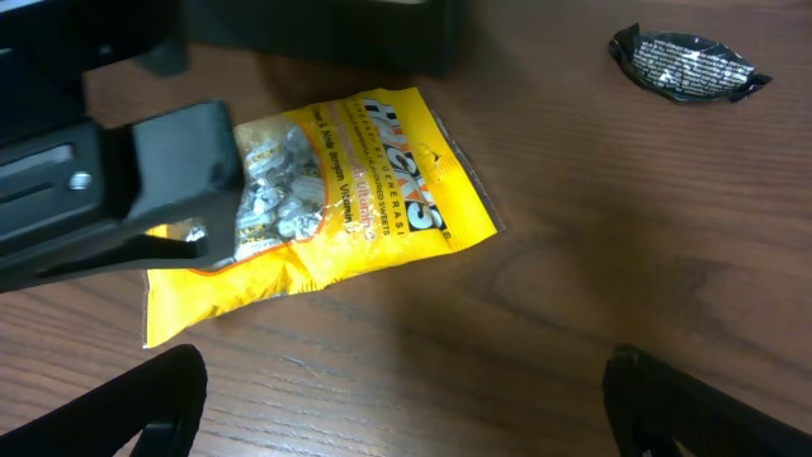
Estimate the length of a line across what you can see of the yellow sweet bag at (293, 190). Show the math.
True span ≈ 8.8 cm
Opposite edges: (270, 117), (323, 287)
Span in pixels = √((323 - 270)² + (287 - 117)²) = 178 px
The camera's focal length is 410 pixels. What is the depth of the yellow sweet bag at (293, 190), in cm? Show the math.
Distance from the camera = focal length × true span / span in pixels = 410 × 8.8 / 178 = 20.3 cm
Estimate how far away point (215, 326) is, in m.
0.20
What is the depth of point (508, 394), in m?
0.19
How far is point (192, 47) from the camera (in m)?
0.28
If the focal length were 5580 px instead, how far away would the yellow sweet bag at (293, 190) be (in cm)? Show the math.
Distance from the camera = focal length × true span / span in pixels = 5580 × 8.8 / 178 = 275.9 cm
